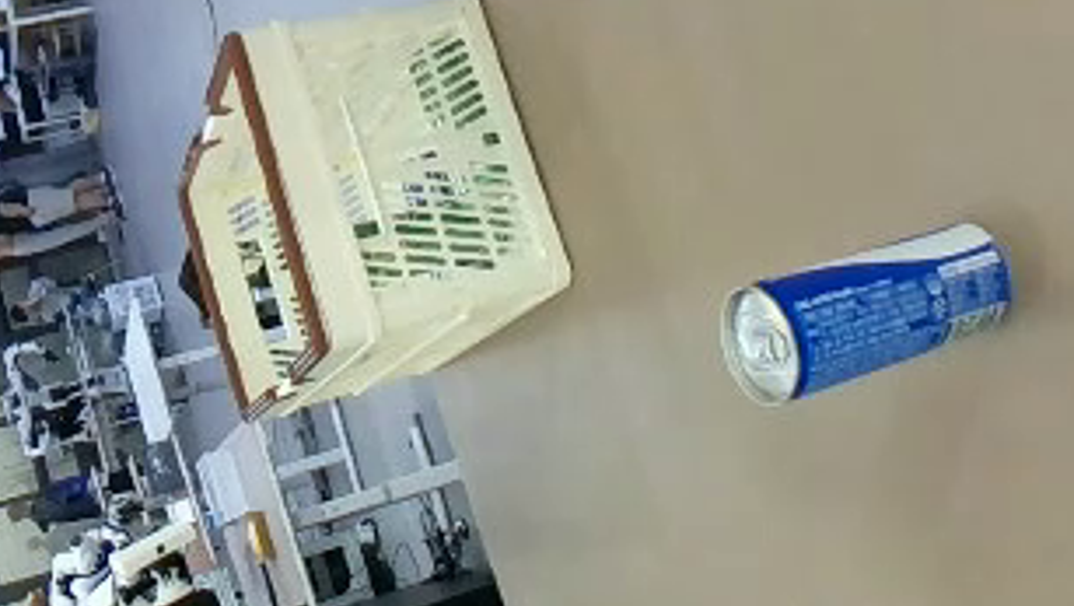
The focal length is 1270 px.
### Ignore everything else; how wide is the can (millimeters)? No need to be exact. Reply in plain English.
The can measures 49 mm across.

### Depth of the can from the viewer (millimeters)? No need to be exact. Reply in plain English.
The can lies at roughly 524 mm from the camera.

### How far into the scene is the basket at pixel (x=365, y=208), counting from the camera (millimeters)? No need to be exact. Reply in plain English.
The range from the camera to the basket at pixel (x=365, y=208) is 910 mm.

